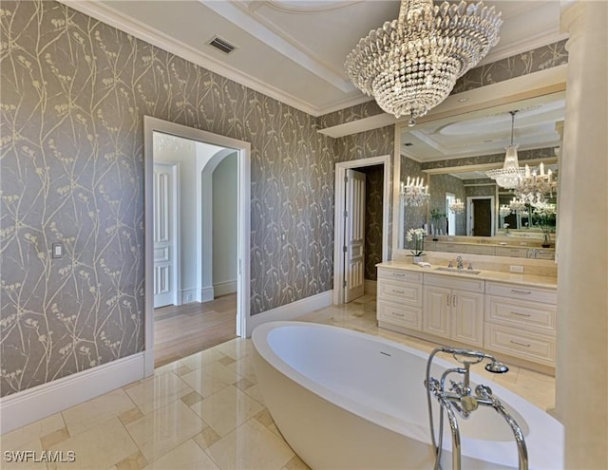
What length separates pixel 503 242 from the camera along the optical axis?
3.20m

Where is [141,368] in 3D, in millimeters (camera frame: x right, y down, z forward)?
(-1426, 1173, 2432)

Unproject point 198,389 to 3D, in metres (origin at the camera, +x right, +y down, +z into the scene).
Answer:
(-0.88, 1.28, 2.30)

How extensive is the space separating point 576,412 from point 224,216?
17.2ft

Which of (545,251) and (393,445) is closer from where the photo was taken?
(393,445)

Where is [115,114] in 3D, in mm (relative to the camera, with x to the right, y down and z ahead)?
(-1512, -967, 2227)

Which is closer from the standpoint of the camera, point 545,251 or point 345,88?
point 545,251

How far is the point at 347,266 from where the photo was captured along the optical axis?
481 cm

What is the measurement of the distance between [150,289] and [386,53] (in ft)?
8.67

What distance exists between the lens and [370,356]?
2.04 m

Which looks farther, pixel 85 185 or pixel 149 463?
pixel 85 185

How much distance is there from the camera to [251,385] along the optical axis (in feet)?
7.77

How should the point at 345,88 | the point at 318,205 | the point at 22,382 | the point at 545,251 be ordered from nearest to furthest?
the point at 22,382 → the point at 545,251 → the point at 345,88 → the point at 318,205

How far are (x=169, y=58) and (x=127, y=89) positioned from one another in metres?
0.53

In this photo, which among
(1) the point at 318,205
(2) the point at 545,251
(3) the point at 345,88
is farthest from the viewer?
(1) the point at 318,205

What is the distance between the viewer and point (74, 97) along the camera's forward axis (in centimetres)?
203

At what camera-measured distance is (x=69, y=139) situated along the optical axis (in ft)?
6.61

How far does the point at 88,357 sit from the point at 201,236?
274 centimetres

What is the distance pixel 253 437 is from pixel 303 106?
378cm

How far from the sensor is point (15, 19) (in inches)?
70.6

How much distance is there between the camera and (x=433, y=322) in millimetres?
3195

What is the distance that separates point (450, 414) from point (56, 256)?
8.36 feet

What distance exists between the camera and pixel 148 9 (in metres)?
2.15
